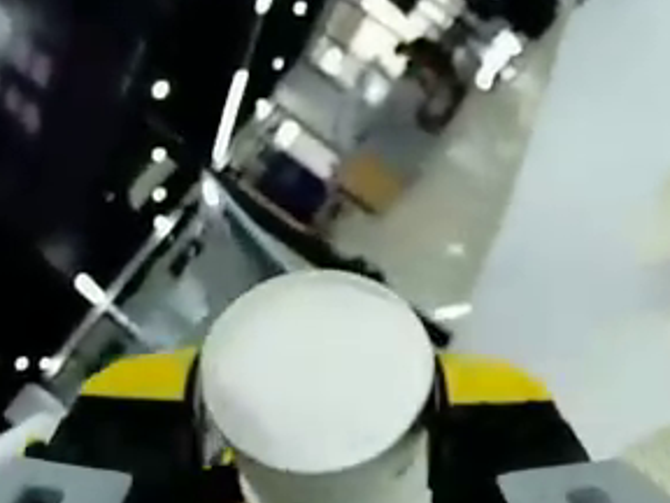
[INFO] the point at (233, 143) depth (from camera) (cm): 646
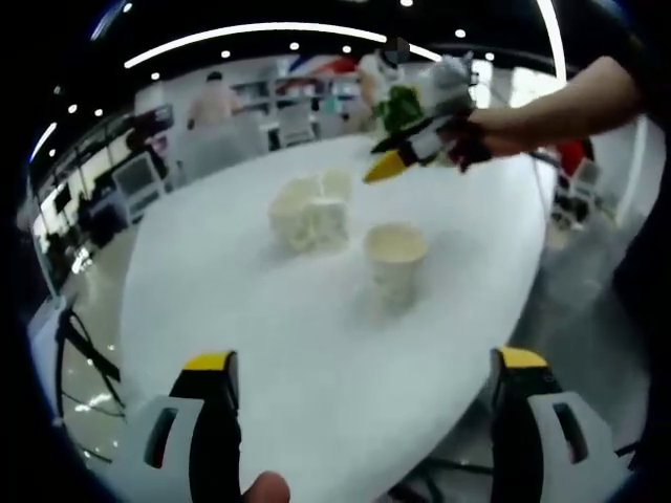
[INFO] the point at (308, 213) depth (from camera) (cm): 33
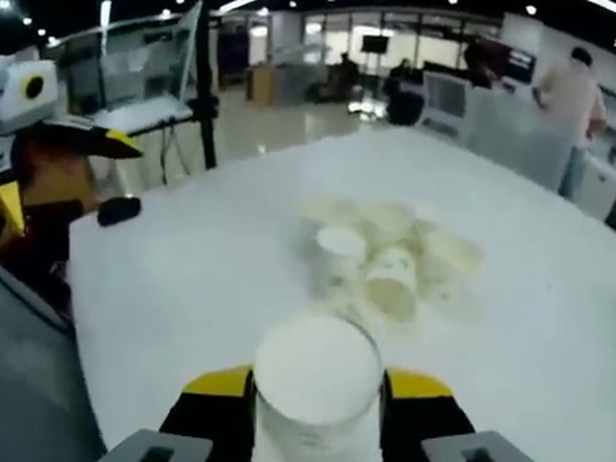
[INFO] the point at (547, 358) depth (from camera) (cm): 25
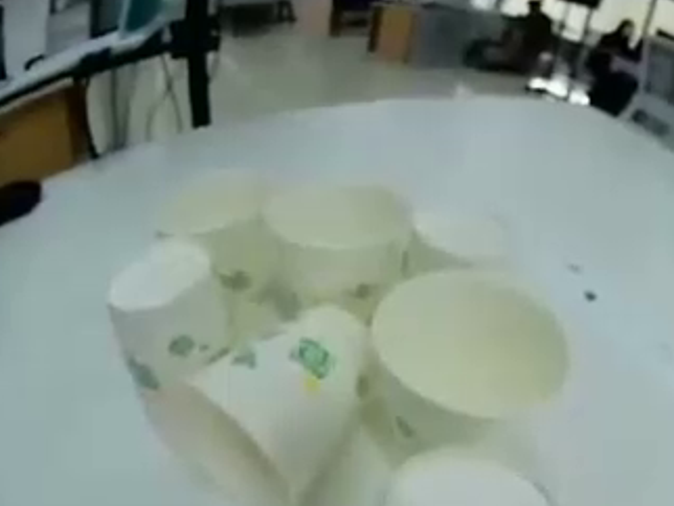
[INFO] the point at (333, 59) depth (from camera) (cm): 507
